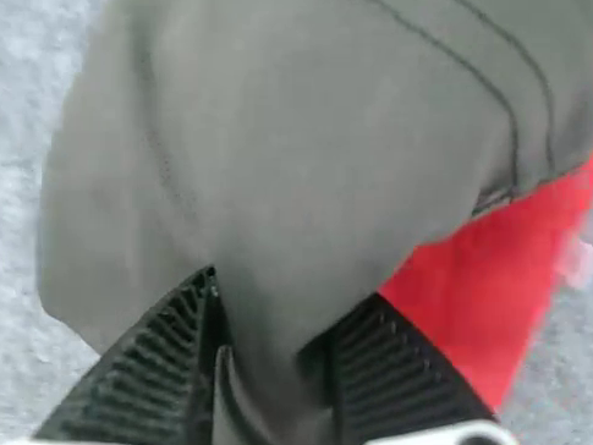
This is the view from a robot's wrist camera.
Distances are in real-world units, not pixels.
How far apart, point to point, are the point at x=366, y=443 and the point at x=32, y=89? 17.3 cm
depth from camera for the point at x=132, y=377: 9.3 cm
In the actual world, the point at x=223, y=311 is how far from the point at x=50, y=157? 9.8 cm
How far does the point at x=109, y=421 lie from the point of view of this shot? 8.5 cm
